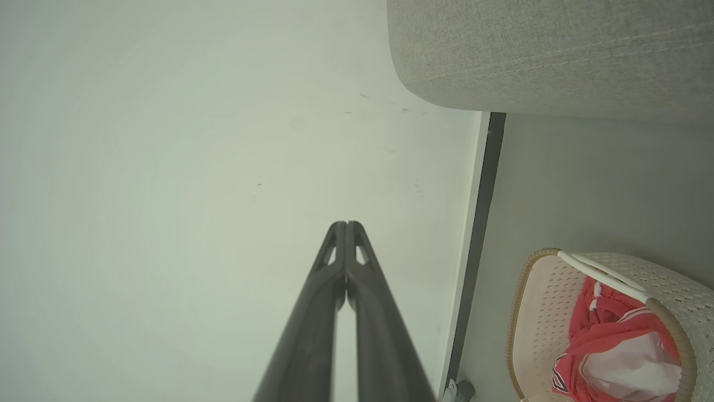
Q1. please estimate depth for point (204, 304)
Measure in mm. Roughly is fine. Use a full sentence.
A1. Relative to the camera, point (204, 304) sits at a depth of 746 mm.

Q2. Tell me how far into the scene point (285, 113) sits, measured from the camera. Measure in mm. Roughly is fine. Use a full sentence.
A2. Point (285, 113) lies at roughly 618 mm from the camera.

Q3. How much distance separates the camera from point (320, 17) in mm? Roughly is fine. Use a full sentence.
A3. The camera sees point (320, 17) at a depth of 564 mm.

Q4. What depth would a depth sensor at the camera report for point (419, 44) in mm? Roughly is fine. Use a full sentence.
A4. The camera is separated from point (419, 44) by 313 mm.

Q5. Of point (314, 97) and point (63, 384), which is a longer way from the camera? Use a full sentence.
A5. For point (314, 97) versus point (63, 384), the deeper object is point (63, 384).

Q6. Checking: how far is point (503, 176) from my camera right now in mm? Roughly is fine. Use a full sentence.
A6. The distance from the camera to point (503, 176) is 757 mm.

